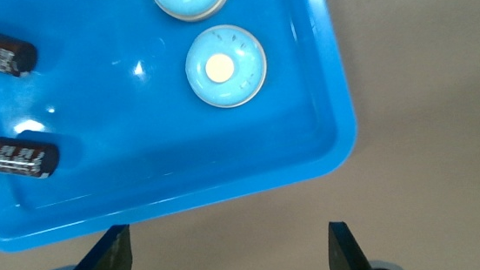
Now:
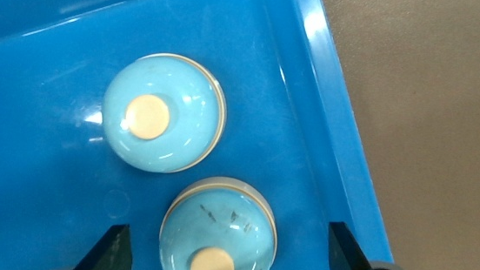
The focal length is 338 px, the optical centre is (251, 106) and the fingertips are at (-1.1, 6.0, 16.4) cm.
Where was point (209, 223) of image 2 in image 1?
[218, 41]
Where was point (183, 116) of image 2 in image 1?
out of view
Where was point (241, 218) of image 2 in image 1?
[239, 39]
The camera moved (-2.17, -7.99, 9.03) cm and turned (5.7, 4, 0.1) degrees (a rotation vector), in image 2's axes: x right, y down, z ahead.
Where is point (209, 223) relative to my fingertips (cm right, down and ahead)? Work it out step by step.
Match in image 1: (218, 41)
Lens distortion: small
With the camera's turn undone = (218, 41) rotated by (-5.7, -4, -0.1) degrees = (195, 75)
Shift in y = 75 - 223 = -148 px
Pixels from centre = 75 - 106 = -31 px
Depth = (focal length * move down - pixels from centre * move ahead) / shift = (338 * (-7.99) - (-31) * 9.03) / (-148) = (-2700.62 - (-279.93)) / (-148) = -2420.69 / (-148) = 16.4 cm
Right of the camera = (x - centre x) * depth / focal length = (209 - 251) * 16.4 / 338 = -2.0 cm
Down from the camera = (y - centre y) * depth / focal length = (223 - 106) * 16.4 / 338 = 5.7 cm
Offset = (right, down, depth) - fingertips = (-2.0, 5.7, 16.4) - (-1.1, 6.0, 16.4) = (-0.9, -0.3, 0.0) cm
If I closed now, would that point be between the fingertips? yes
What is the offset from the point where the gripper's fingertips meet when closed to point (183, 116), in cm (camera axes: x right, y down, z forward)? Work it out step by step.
Match in image 1: out of view, so can't triangulate
Estimated depth: about 16.0 cm
Right of the camera = (x - centre x) * depth / focal length = (183 - 251) * 16.0 / 338 = -3.2 cm
Down from the camera = (y - centre y) * depth / focal length = (116 - 106) * 16.0 / 338 = 0.5 cm
Offset = (right, down, depth) - fingertips = (-3.2, 0.5, 16.0) - (-1.1, 6.0, 16.4) = (-2.1, -5.5, -0.4) cm
If I closed now, would that point be between the fingertips? no
